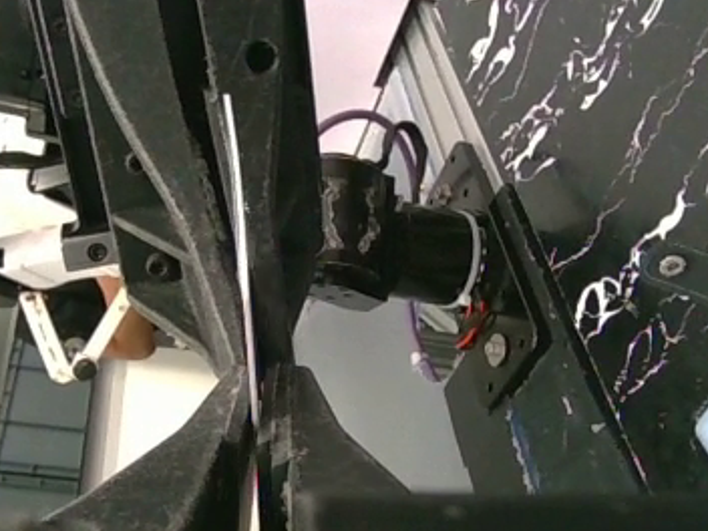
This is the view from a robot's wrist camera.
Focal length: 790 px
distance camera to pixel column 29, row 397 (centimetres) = 236.7
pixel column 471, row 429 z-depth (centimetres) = 50.0
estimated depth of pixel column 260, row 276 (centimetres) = 16.4
